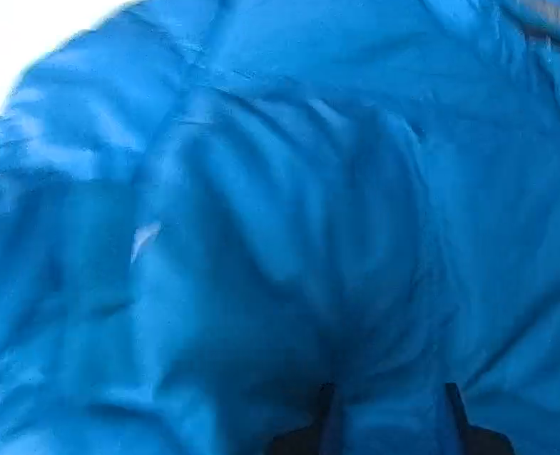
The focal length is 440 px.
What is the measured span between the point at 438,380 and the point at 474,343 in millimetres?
16

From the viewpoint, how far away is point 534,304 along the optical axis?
0.404 ft

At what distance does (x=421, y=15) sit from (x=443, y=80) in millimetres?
37

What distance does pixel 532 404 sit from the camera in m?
0.113

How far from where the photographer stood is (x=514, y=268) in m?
0.129

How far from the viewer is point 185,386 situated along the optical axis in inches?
4.31

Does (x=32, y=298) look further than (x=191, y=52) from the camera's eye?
No

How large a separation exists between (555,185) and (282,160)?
10.3 cm

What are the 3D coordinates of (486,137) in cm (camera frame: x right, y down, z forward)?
(7.6, -3.7, 15.1)

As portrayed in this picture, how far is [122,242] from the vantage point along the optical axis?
0.448 ft

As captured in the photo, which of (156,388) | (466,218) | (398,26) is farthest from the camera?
(398,26)

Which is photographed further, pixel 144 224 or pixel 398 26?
pixel 398 26

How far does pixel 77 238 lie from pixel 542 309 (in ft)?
0.518

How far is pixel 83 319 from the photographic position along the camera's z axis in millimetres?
127

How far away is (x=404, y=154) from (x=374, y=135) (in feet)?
0.041

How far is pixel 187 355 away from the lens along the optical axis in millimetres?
112

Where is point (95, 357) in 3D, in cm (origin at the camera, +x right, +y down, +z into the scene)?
(-5.8, 3.6, 12.1)

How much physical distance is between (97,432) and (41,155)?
107 millimetres

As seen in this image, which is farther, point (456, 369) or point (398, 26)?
point (398, 26)

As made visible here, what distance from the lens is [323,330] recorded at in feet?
0.402

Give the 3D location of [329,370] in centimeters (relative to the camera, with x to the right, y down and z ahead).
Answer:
(1.3, 4.1, 11.9)

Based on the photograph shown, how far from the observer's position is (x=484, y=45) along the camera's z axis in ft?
0.546

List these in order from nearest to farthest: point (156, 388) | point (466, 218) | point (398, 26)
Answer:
point (156, 388), point (466, 218), point (398, 26)
